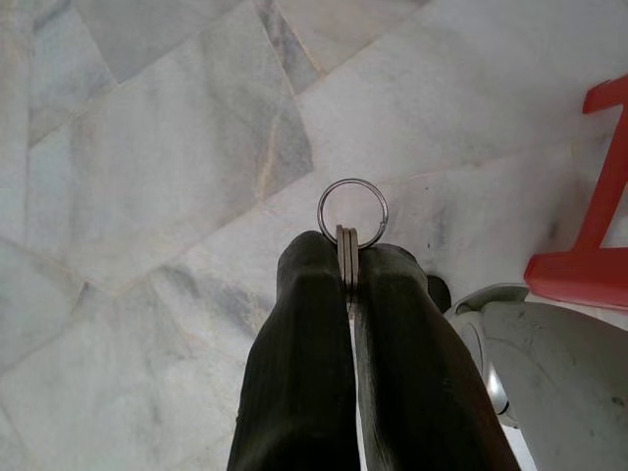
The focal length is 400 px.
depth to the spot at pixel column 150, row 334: 0.731m
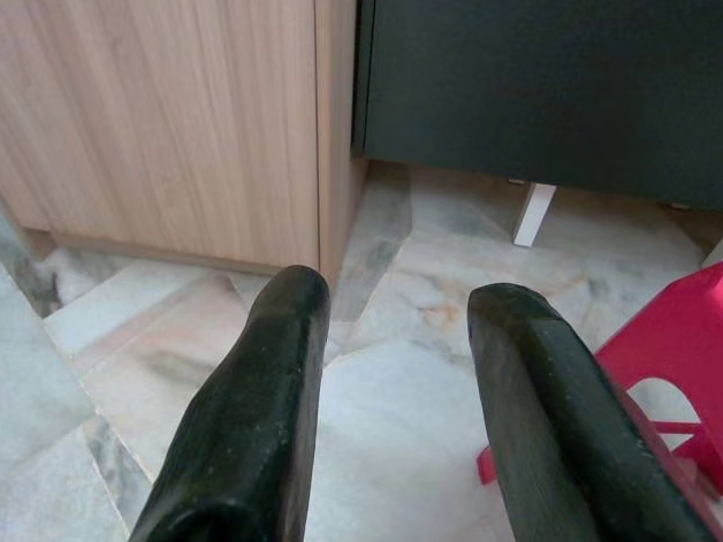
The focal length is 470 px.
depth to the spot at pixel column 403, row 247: 0.985m
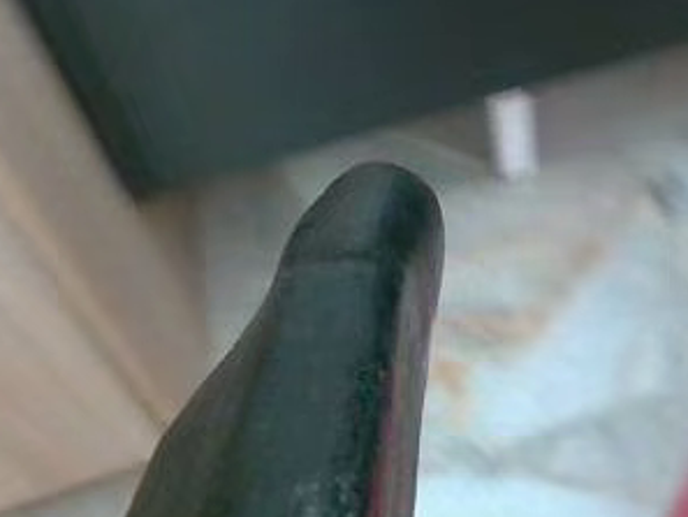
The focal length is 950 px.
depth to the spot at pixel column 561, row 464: 0.848m
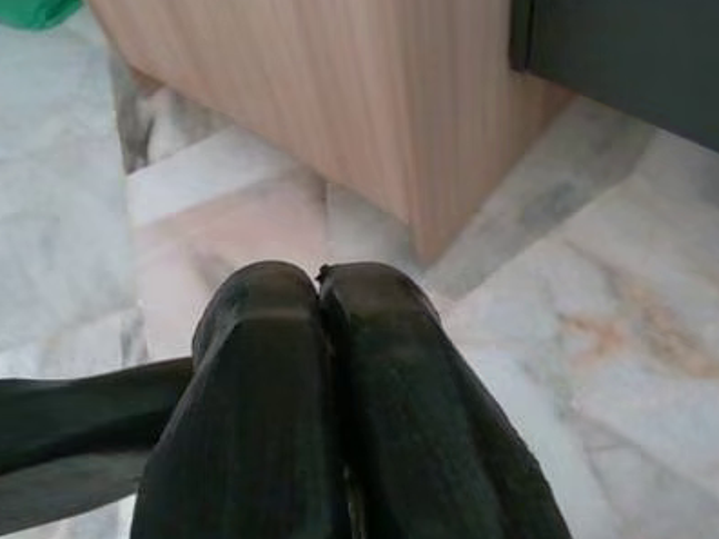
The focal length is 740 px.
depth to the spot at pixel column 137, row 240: 1.032m
